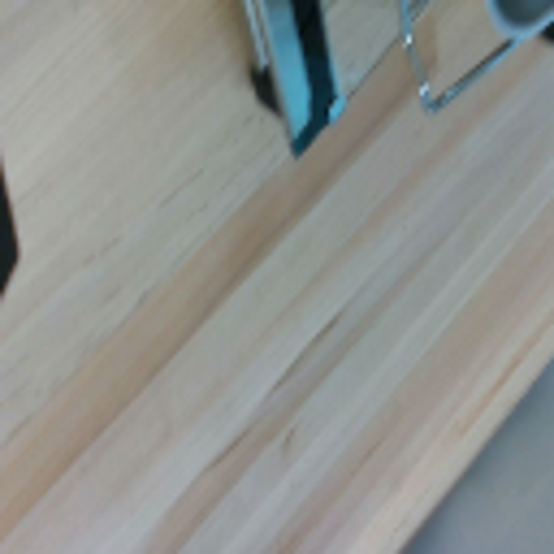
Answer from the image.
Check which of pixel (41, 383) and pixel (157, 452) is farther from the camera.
Checking pixel (41, 383) against pixel (157, 452), the farther from the camera turns out to be pixel (157, 452).
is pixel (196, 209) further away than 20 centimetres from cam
Yes
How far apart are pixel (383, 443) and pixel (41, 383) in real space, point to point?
A string stretched from pixel (383, 443) to pixel (41, 383) would measure 31.2 centimetres.
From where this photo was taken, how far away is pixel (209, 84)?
From the viewpoint of this photo, pixel (209, 84) is 26.0 centimetres away.
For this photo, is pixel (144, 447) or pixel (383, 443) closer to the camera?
From the camera's viewpoint, the closer of pixel (144, 447) and pixel (383, 443) is pixel (144, 447).
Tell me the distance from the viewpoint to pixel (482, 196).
Pixel (482, 196) lies at roughly 42.6 centimetres from the camera.
